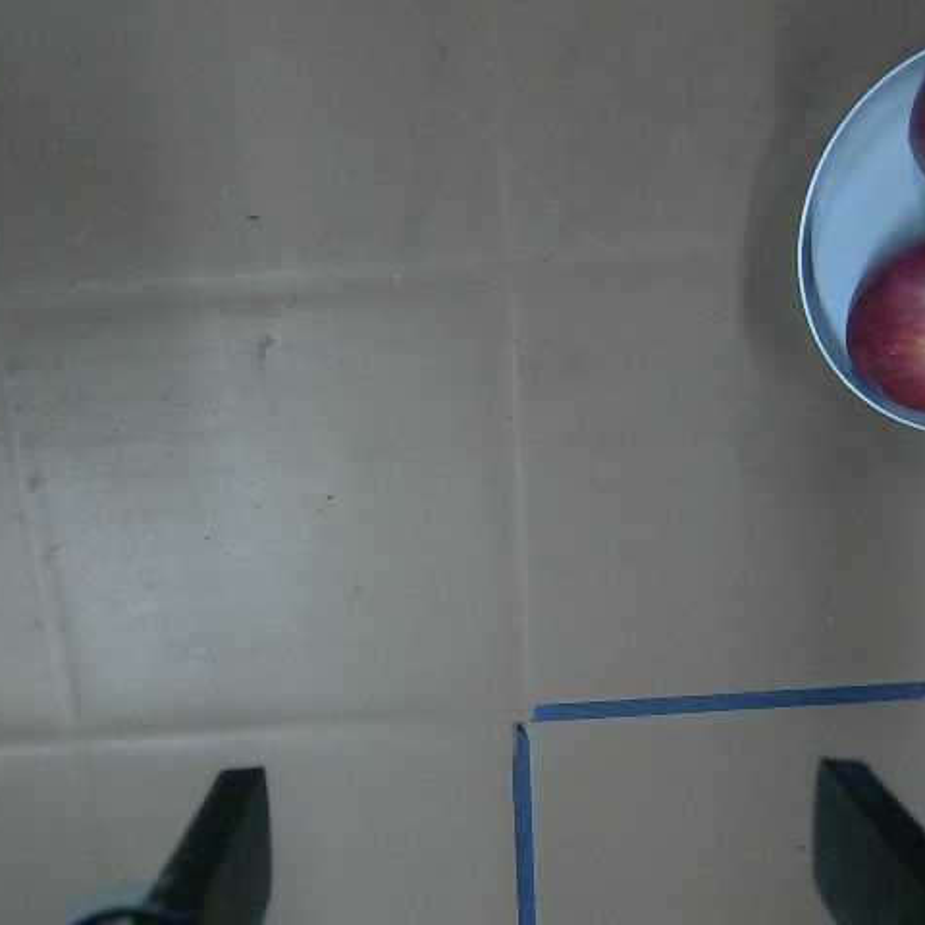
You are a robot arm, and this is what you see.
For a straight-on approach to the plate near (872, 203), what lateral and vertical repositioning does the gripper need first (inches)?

right by 6.8 inches, up by 6.0 inches

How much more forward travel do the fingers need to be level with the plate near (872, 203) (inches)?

10.9 inches

